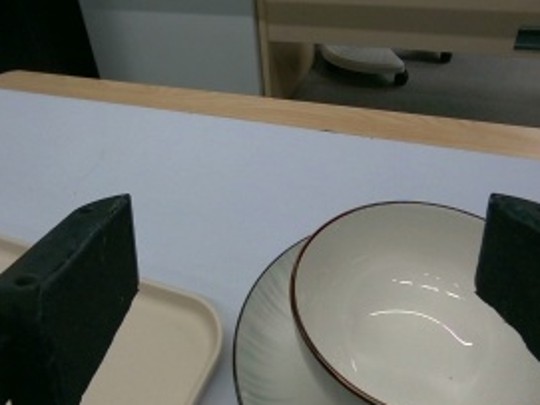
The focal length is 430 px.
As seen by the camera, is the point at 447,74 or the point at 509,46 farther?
the point at 447,74

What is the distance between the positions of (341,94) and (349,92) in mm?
34

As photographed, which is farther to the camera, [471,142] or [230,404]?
[471,142]

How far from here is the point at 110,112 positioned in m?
0.487

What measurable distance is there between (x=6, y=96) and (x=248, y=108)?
316mm

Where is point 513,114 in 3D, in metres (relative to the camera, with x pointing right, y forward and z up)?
(0.832, 1.470, 0.301)

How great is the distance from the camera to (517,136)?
41.6 centimetres

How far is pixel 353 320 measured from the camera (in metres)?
0.229

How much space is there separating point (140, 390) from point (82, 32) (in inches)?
55.05

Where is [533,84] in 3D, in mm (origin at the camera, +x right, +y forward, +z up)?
(1008, 1641, 451)

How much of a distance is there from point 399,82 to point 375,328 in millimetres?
1658

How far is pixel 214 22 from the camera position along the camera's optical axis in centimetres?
141.4

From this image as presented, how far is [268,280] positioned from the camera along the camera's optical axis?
0.242 m

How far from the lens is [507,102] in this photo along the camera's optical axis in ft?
5.055

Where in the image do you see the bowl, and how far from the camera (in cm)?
(405, 310), 24.4 cm

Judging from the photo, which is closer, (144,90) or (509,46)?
(144,90)

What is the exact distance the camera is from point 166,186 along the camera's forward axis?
0.367 metres

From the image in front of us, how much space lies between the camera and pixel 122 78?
166.9cm
